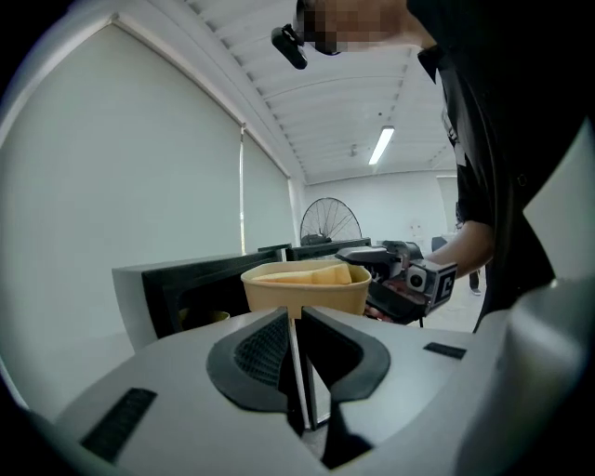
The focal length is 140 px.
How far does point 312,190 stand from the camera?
3887mm

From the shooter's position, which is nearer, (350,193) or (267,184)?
(267,184)

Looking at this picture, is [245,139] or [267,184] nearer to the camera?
[245,139]

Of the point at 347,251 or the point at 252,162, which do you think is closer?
the point at 347,251

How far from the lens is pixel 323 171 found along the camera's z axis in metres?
3.564

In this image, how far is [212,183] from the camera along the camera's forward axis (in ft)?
3.304

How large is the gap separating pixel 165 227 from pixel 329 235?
46.30 inches

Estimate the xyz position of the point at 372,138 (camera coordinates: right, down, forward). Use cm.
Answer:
(152.4, -196.0, 220.3)

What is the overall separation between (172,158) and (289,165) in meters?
2.280

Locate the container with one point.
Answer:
(305,289)

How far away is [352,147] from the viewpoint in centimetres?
253.9

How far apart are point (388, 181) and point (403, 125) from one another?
1.718 m

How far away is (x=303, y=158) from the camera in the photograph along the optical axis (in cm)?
290.1

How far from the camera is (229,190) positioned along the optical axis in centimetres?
120.7

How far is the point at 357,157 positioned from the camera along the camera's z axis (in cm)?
292.0

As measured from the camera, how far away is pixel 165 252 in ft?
2.055

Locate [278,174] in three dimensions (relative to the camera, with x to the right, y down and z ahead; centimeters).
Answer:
(-29.9, -119.0, 248.1)

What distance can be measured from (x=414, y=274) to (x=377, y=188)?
4069mm
